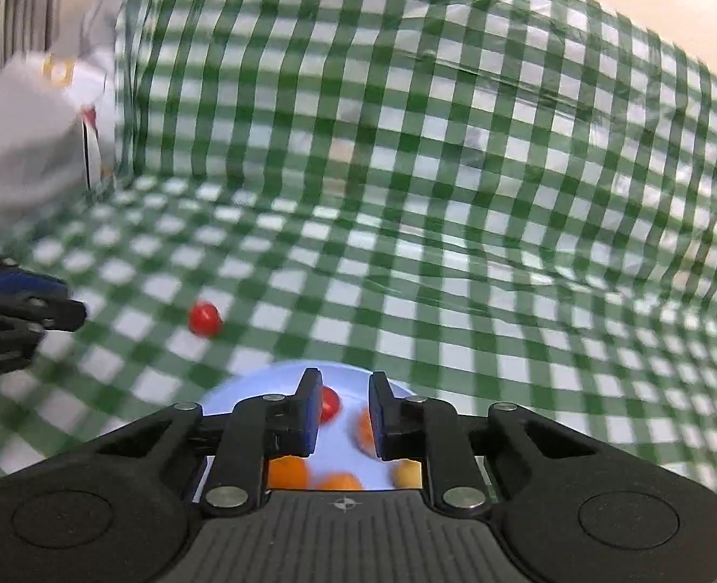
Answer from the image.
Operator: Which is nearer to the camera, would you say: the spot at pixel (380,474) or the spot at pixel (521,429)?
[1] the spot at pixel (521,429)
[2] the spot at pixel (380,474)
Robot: 1
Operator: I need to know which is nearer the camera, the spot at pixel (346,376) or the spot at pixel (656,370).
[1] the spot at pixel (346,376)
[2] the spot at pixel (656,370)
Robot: 1
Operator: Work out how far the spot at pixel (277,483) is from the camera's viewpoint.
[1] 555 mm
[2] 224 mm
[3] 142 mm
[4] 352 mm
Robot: 2
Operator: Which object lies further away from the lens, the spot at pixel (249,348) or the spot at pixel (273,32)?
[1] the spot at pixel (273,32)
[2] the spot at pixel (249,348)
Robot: 1
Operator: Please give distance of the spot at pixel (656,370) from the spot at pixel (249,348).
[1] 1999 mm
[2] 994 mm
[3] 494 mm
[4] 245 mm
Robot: 3
